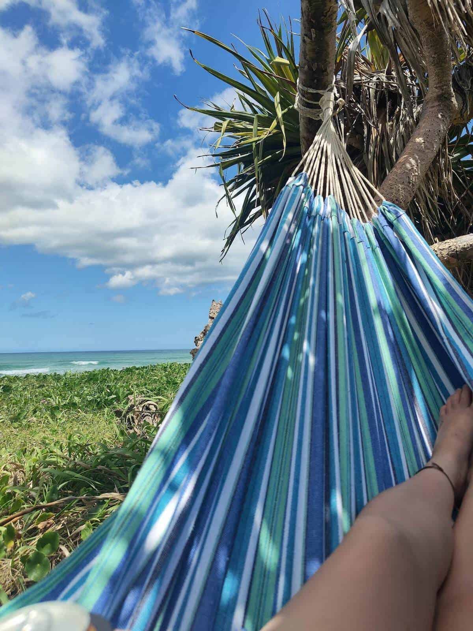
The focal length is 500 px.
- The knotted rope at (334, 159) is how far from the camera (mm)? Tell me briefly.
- It's about 1243 millimetres away.
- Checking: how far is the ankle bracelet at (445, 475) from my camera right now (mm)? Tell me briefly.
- I'd say 718 millimetres.
